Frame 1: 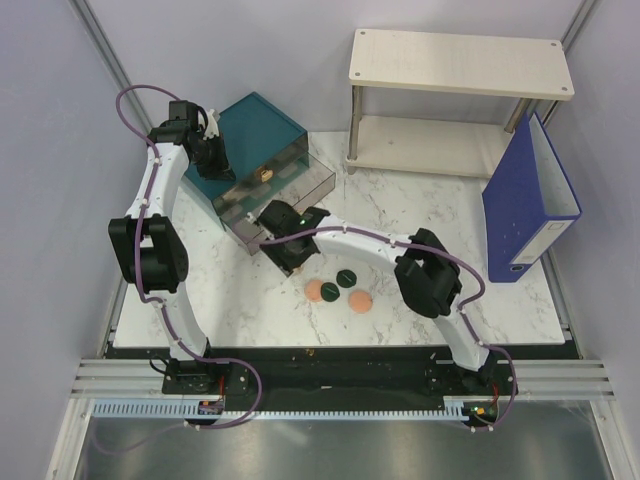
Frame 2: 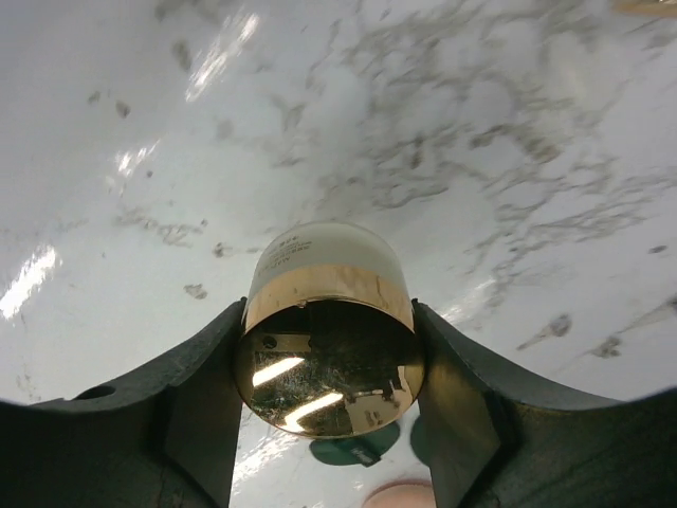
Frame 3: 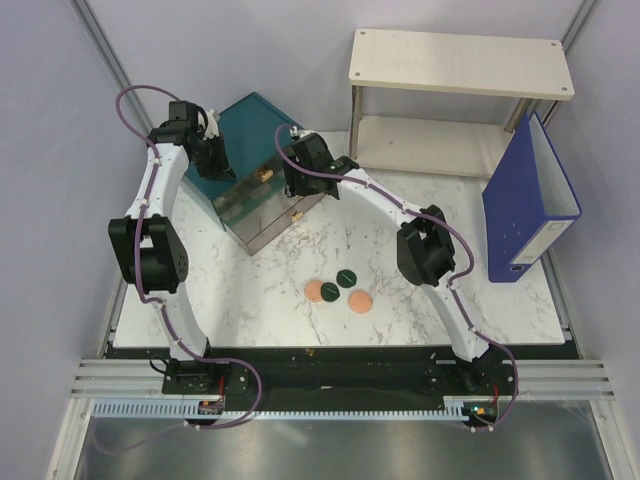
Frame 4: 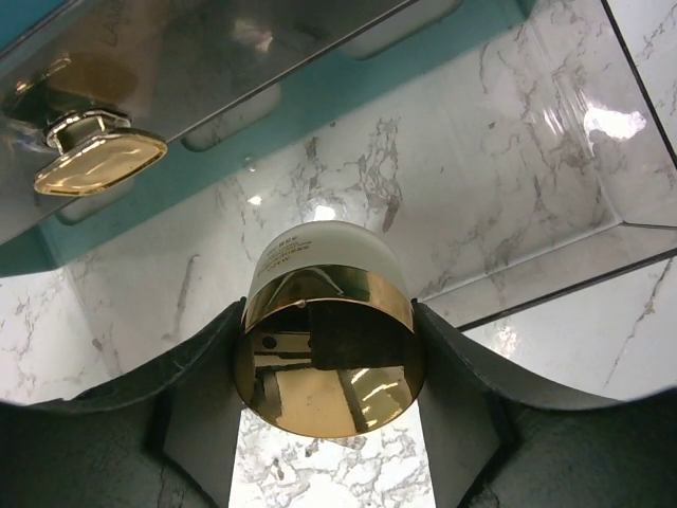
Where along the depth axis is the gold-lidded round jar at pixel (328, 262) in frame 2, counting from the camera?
12.4 cm.
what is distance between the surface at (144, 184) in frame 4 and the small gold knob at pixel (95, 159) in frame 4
15.2 cm.
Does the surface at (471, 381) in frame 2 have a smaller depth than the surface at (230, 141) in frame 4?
Yep.
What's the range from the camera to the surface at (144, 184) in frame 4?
26.1 cm.
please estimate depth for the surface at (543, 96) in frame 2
16.9 cm.
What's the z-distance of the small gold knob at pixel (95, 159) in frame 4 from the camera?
12.0 cm.
